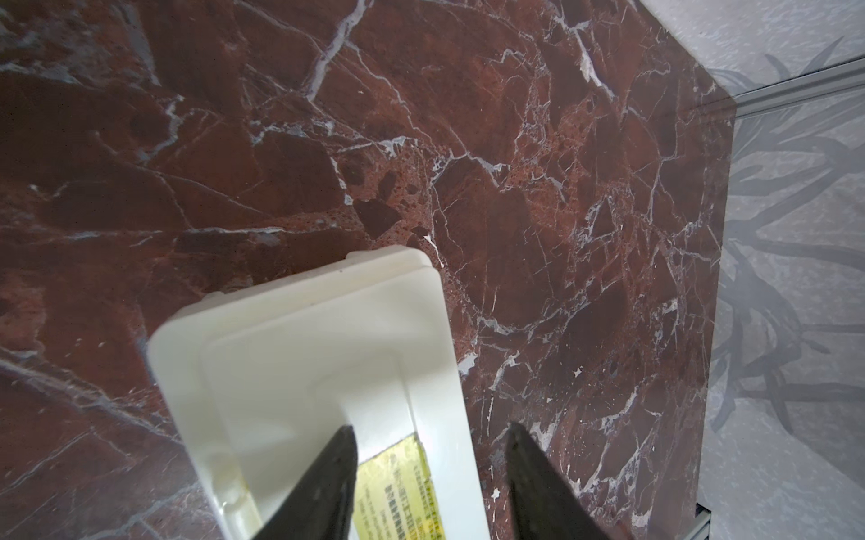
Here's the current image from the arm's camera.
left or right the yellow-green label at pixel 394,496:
left
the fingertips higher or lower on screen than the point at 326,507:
higher
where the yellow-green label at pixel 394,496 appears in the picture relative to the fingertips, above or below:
below
